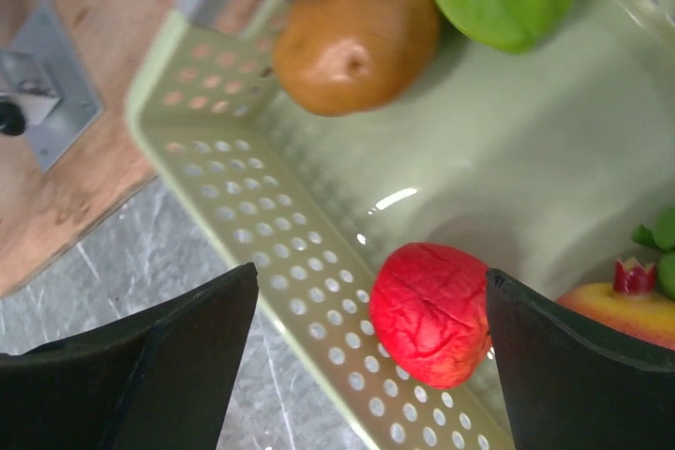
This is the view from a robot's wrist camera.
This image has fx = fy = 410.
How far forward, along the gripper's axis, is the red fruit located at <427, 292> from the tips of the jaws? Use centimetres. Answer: 1.0 cm.
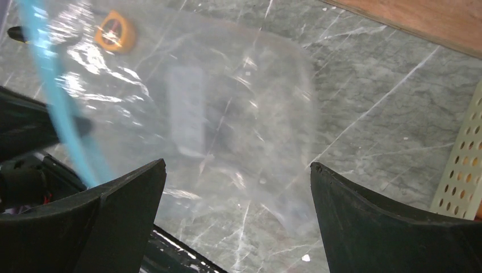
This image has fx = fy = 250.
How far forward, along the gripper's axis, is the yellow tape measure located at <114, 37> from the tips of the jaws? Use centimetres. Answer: 29.4 cm.
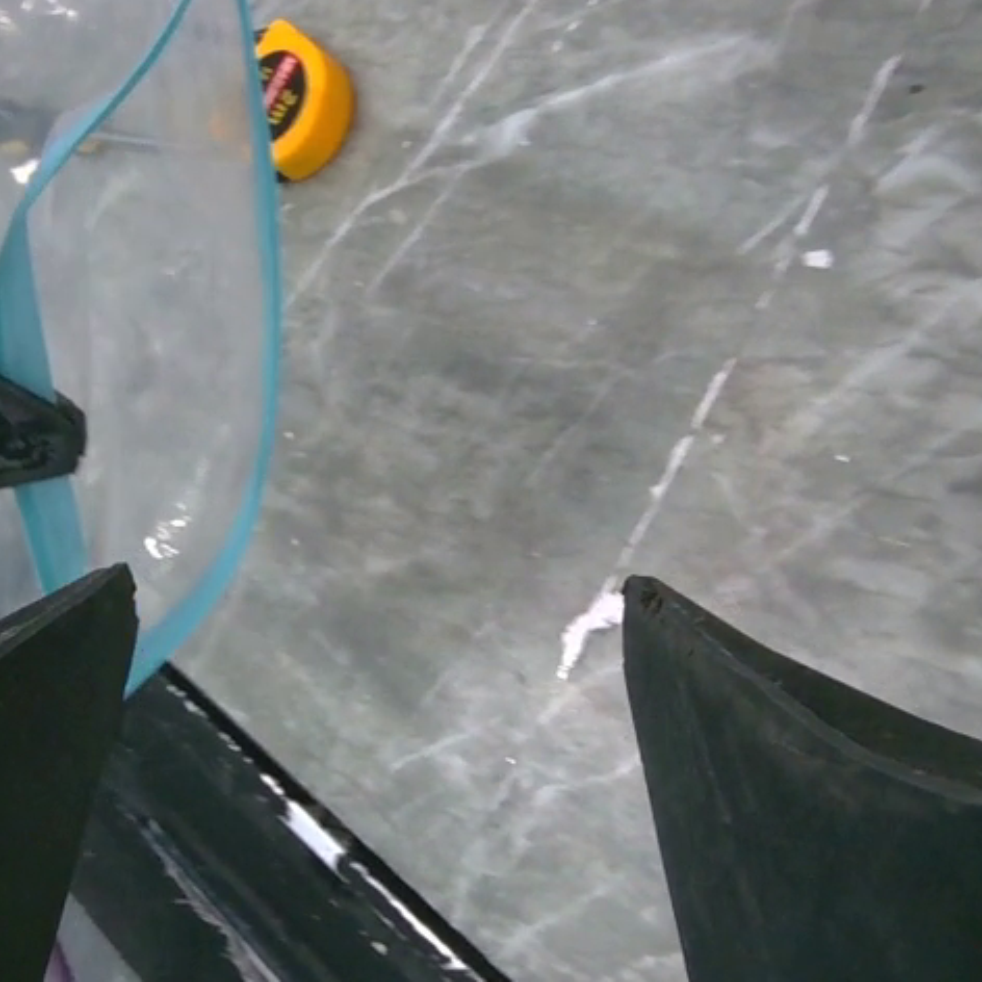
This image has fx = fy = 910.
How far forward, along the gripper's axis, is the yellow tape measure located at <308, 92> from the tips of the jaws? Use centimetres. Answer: 26.8 cm.
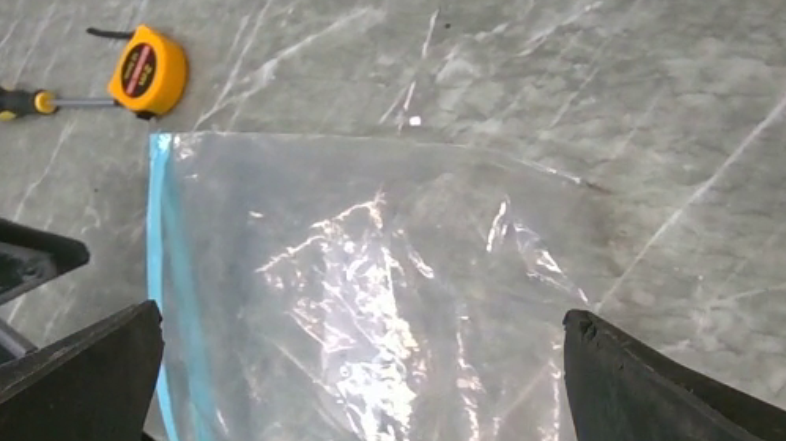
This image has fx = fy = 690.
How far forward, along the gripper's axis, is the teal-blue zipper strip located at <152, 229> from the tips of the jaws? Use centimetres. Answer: 18.1 cm.
